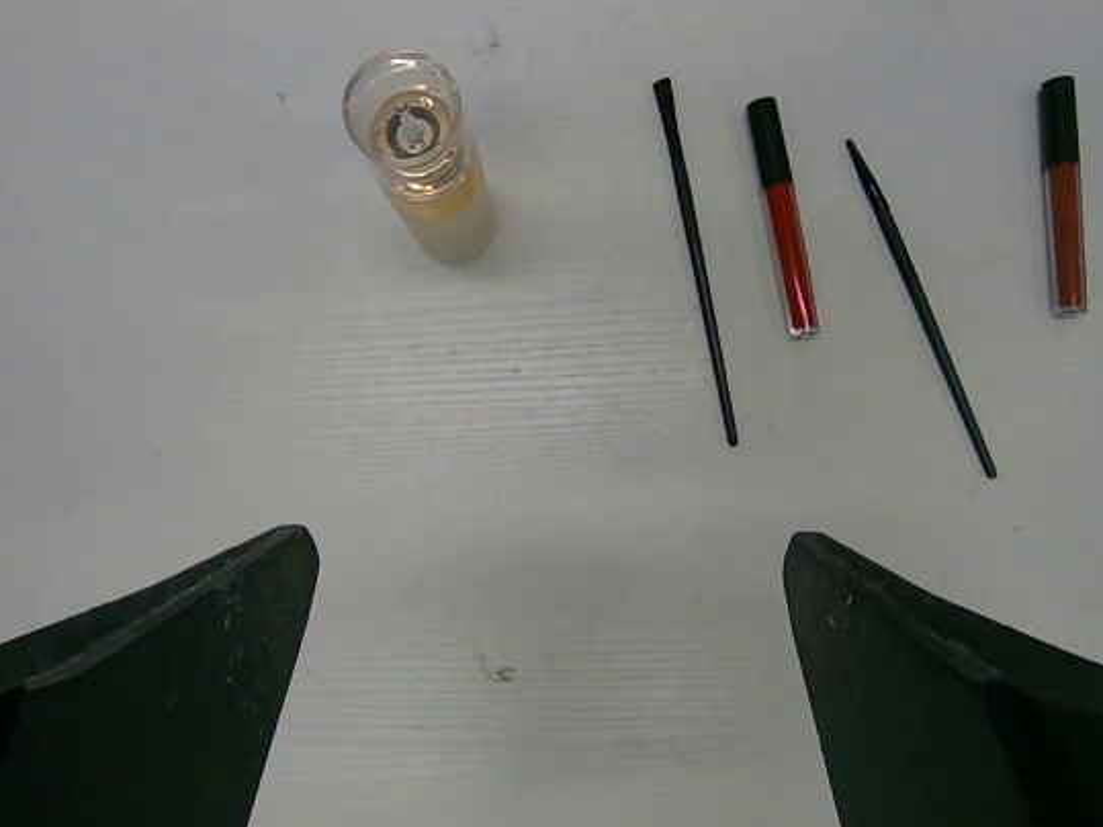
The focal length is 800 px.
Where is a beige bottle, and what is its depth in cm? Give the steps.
Position in the image: (404, 111)
Edges: (380, 185), (467, 131)
Size in pixels = √((467 − 380)² + (185 − 131)²) = 102 px
Real size ≈ 3.3 cm
Distance from the camera = focal length × real size / size in pixels = 800 × 3.3 / 102 = 25.9 cm
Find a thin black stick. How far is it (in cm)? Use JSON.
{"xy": [662, 86], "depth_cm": 34.7}
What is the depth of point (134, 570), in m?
0.339
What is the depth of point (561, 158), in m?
0.347
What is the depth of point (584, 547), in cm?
34.4
